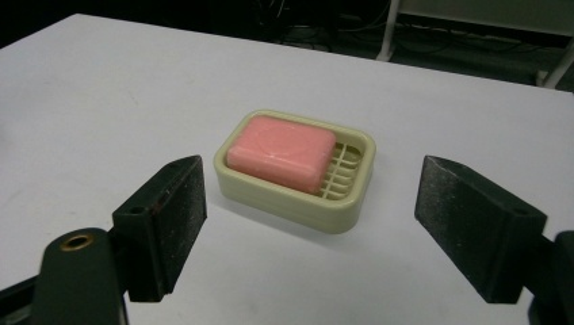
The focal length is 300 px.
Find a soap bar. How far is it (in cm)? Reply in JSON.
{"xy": [279, 152], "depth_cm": 22.4}
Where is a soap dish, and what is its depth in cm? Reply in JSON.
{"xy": [325, 210], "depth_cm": 20.8}
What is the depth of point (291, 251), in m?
0.219
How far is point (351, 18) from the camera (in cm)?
191.7
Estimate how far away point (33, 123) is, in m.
0.345
